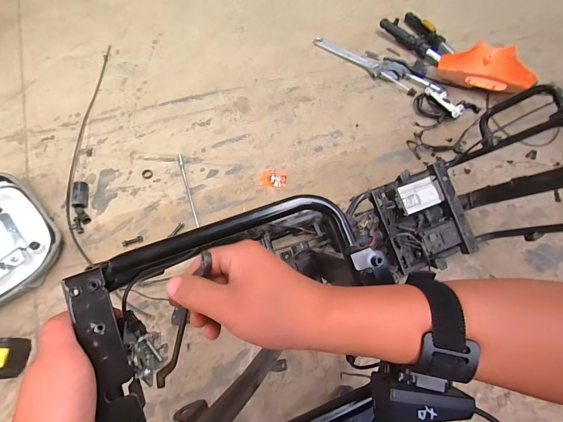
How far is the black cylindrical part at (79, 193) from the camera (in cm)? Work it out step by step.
Edges: (80, 181), (79, 207)
True size ≈ 7.6 cm
Apparent size = √((80 − 79)² + (207 − 181)²) = 26 px
Focal length ≈ 280 px
Distance from the camera = focal length × true size ÷ apparent size = 280 × 7.6 ÷ 26 = 81.8 cm
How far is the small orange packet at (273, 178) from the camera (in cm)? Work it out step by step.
Edges: (259, 178), (286, 180)
True size ≈ 7.9 cm
Apparent size = √((286 − 259)² + (180 − 178)²) = 27 px
Distance from the camera = focal length × true size ÷ apparent size = 280 × 7.9 ÷ 27 = 81.9 cm
